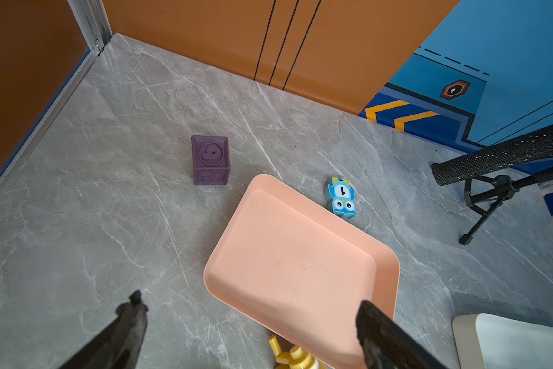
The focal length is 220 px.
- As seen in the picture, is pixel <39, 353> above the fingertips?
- no
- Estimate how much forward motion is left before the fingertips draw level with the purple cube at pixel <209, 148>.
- 0.257 m
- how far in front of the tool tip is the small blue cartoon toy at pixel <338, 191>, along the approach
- 0.290 m
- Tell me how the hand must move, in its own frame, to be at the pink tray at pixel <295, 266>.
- 0.066 m right / 0.168 m down / 0.192 m forward
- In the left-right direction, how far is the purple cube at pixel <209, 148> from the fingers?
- 0.067 m left
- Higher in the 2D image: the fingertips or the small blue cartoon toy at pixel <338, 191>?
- the small blue cartoon toy at pixel <338, 191>
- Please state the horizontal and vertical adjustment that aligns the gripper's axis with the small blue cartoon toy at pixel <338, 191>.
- 0.155 m right / 0.092 m down
